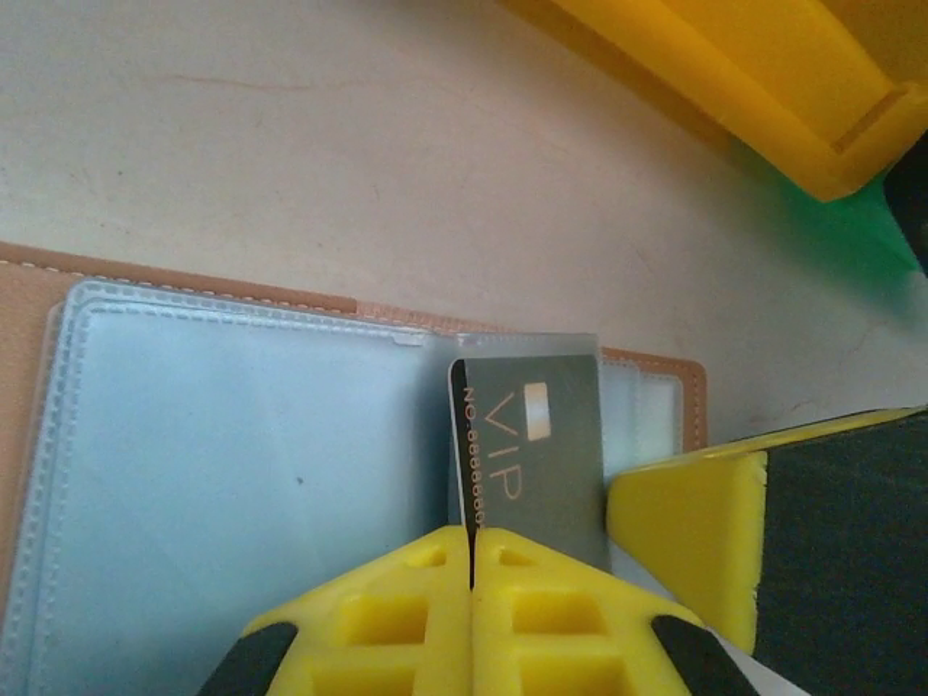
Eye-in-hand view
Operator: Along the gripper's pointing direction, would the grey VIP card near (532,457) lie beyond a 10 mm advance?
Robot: yes
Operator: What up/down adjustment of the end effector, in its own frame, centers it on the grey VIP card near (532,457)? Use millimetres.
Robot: up: 4
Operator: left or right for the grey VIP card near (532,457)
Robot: right
